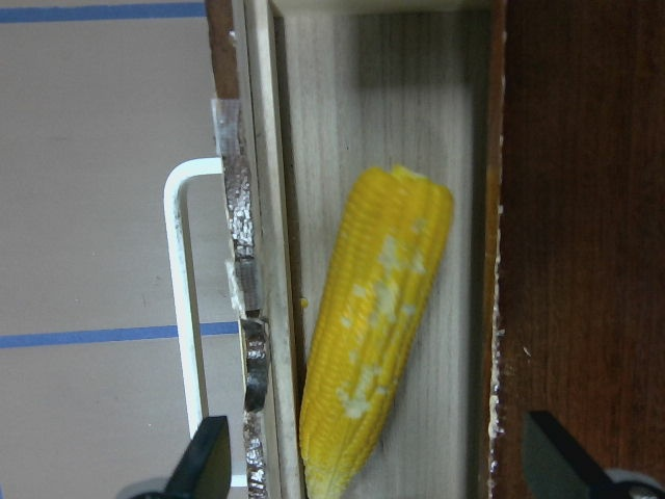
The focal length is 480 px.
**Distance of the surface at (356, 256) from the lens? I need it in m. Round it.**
Approx. 0.21m.

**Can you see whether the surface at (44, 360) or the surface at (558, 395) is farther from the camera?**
The surface at (44, 360).

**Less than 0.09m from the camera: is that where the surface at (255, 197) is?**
No.

